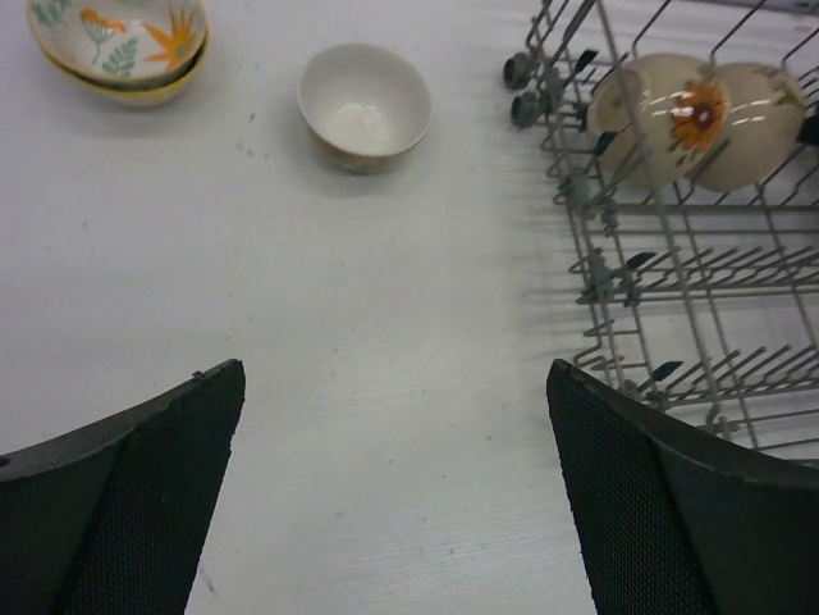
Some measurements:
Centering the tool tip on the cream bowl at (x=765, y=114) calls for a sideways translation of 12 inches to the right.
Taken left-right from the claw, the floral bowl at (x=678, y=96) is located 9 inches to the right.
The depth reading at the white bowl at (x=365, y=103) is 19 inches.
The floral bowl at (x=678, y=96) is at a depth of 15 inches.
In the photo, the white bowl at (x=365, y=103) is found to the left of the gripper.
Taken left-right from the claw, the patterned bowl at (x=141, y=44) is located 9 inches to the left.
